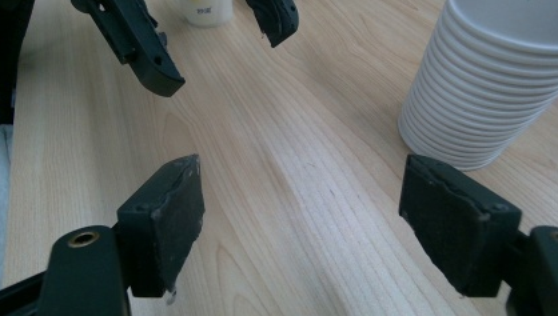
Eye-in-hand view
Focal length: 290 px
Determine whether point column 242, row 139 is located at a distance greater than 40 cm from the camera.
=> no
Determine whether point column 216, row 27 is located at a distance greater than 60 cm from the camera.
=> no
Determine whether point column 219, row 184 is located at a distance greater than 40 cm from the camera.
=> no
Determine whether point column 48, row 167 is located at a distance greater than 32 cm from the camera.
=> no
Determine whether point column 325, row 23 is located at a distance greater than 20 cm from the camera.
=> yes
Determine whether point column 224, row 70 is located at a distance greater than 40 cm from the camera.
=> no
